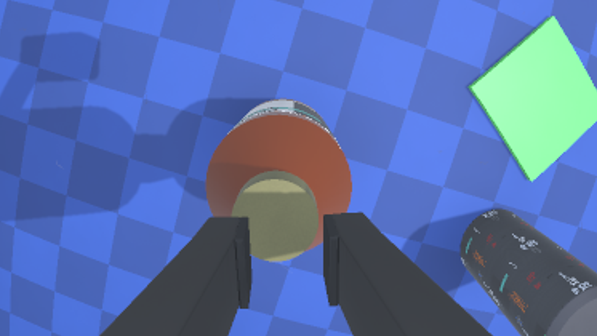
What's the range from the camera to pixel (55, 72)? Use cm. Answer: Around 28.2 cm
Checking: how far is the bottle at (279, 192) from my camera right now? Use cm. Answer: Around 15.3 cm
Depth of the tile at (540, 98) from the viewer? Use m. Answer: Around 0.284 m
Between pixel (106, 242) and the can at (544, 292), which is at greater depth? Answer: Pixel (106, 242)
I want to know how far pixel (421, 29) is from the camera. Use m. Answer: Around 0.280 m
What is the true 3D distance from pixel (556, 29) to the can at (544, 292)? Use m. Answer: Around 0.183 m
